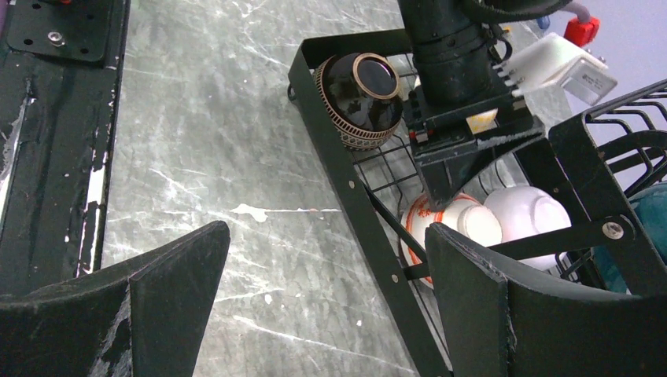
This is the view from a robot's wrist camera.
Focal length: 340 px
Compared with the jaws, the bowl at <357, 82> is off to the right.
Ignoring sideways offset, the bowl at <357, 82> is ahead of the fingertips along the approach axis by 21 cm.
